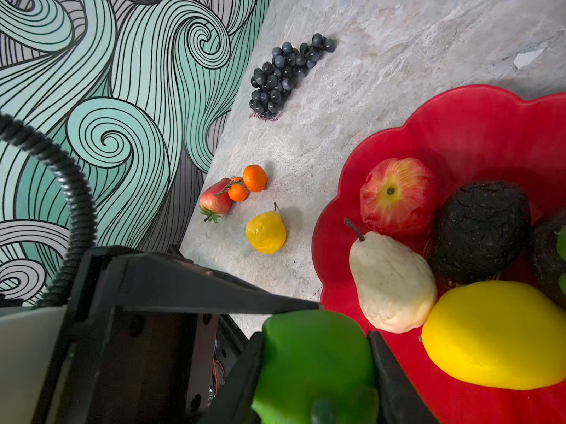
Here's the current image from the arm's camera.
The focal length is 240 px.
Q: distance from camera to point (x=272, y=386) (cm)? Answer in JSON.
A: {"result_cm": 7.4}
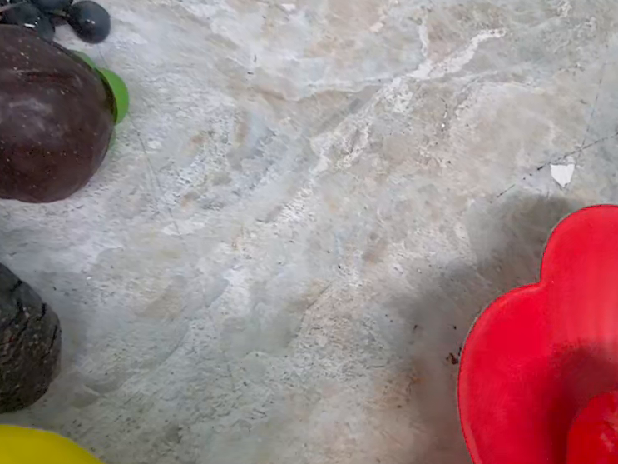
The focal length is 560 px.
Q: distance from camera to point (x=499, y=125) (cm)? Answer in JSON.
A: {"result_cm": 33.4}
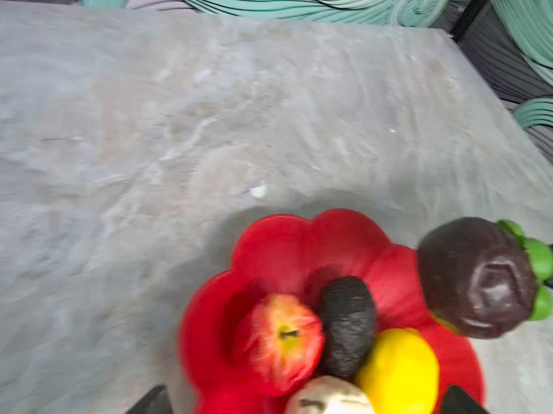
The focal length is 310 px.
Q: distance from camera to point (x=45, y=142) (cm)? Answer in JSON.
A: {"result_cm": 33.3}
